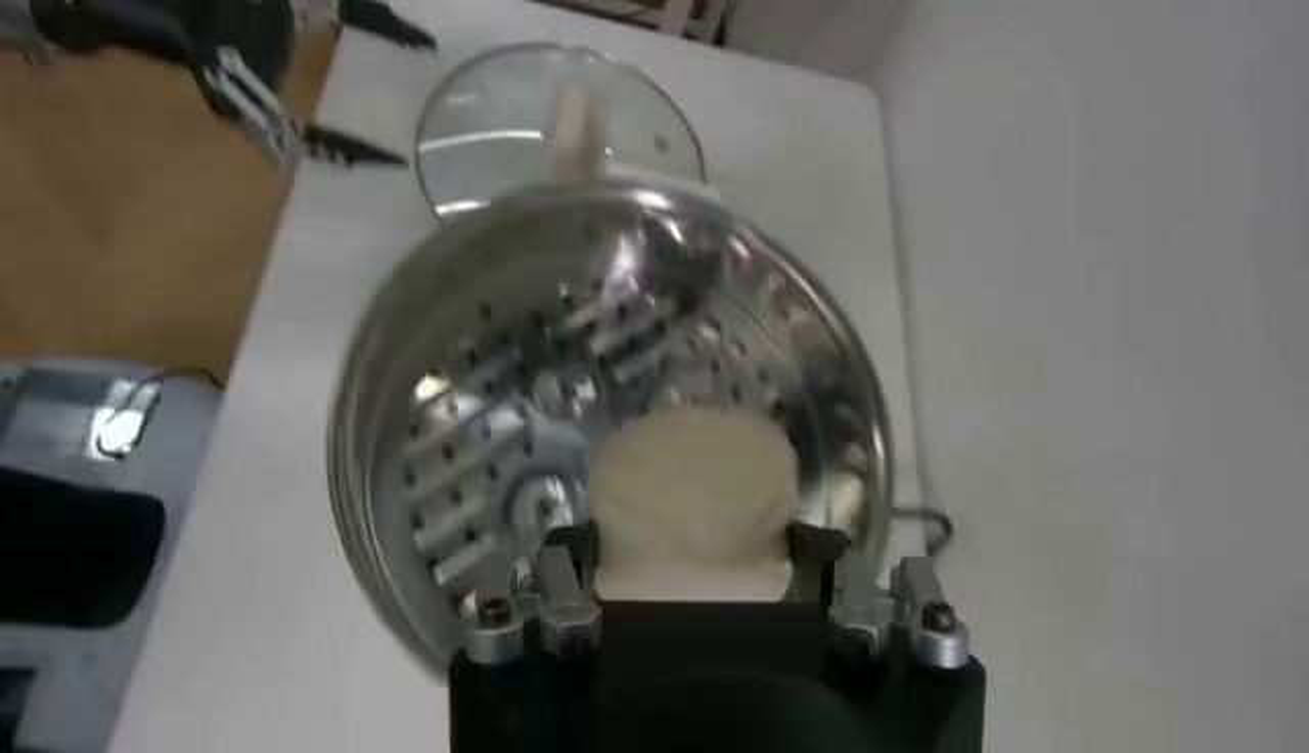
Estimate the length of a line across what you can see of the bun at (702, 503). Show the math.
Real span ≈ 7.2 cm
Opposite edges: (592, 503), (798, 503)
Span in the image = 798 − 592 = 206 px
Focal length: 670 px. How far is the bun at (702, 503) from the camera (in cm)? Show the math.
Depth = focal length × real span ÷ span in the image = 670 × 7.2 ÷ 206 = 23.4 cm
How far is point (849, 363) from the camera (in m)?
0.39
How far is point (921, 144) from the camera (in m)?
0.74
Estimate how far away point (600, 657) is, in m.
0.14
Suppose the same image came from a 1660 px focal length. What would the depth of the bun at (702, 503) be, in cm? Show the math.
Depth = focal length × real span ÷ span in the image = 1660 × 7.2 ÷ 206 = 58.0 cm
